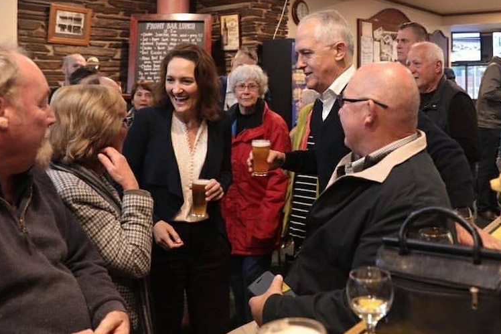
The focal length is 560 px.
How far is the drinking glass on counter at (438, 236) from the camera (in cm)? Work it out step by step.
Edge pixels: (418, 233), (452, 236)
Real span ≈ 7.9 cm
Span in the image = √((452 - 418)² + (236 - 233)²) = 34 px
Distance = focal length × real span / span in the image = 560 × 7.9 / 34 = 130.1 cm
